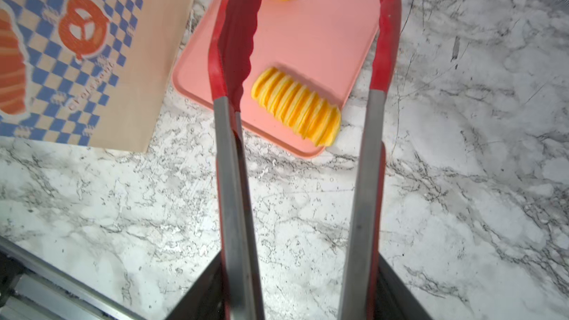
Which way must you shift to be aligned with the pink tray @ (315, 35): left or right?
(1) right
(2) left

1

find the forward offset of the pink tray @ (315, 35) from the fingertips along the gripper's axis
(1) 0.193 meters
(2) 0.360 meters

2

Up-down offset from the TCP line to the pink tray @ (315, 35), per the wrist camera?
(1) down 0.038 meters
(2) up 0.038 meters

2

